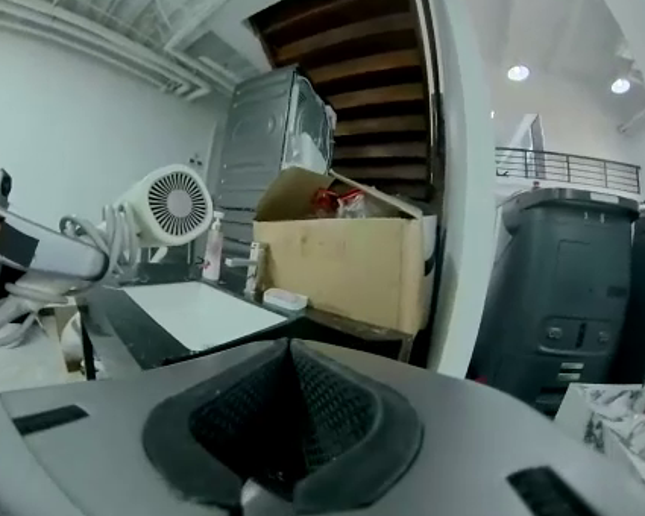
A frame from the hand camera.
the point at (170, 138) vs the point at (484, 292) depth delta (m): 1.36
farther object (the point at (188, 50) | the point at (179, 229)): point at (188, 50)
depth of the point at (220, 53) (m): 1.56
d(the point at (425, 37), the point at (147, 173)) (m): 2.77
